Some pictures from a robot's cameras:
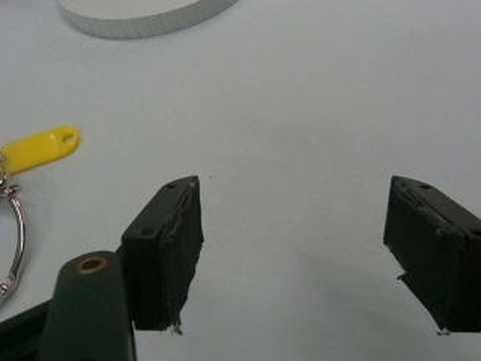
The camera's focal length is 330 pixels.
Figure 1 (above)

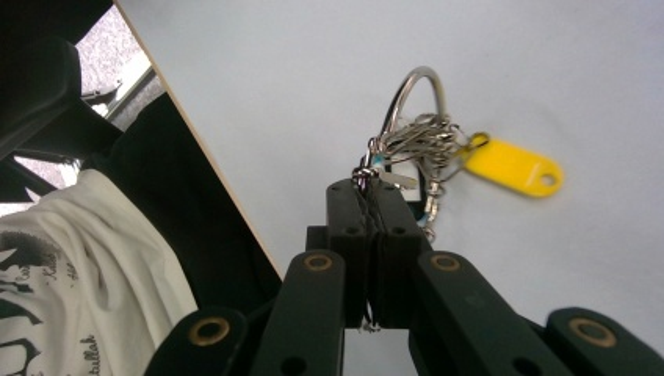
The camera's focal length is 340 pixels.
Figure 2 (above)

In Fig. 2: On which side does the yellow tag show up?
Right
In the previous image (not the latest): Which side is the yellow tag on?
Left
